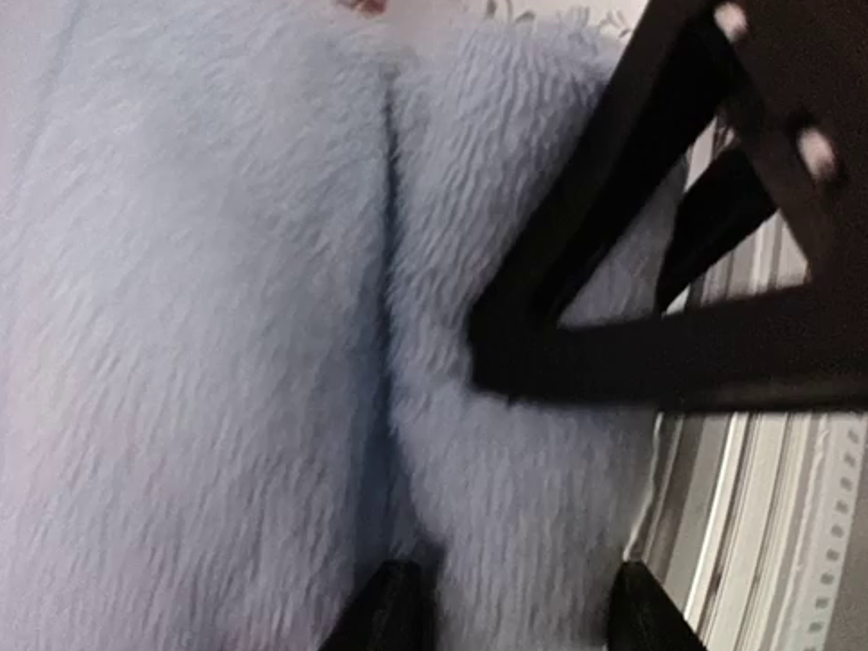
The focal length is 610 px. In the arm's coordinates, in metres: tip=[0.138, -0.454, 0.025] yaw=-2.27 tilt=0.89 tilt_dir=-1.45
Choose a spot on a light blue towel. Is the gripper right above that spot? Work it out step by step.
Light blue towel: pixel (230, 213)
Where the gripper would land: (512, 587)
Error right in the picture: about -0.044 m
Error up in the picture: about 0.060 m
Picture right, in the arm's axes = (cos(yaw), sin(yaw)) = (cos(-2.27), sin(-2.27)) = (-0.644, -0.765)
Picture up, in the arm's axes = (-sin(yaw), cos(yaw)) = (0.765, -0.644)
Move = error right * picture right + error up * picture up = -0.044 * (-0.644, -0.765) + 0.060 * (0.765, -0.644) = (0.074, -0.005) m
New position = tip + move = (0.138, -0.454) + (0.074, -0.005) = (0.212, -0.459) m
Distance to move = sqrt(0.074^2 + (-0.005)^2) = 0.074 m
Lined up (within 0.02 m)? 0.074 >= 0.02, so no
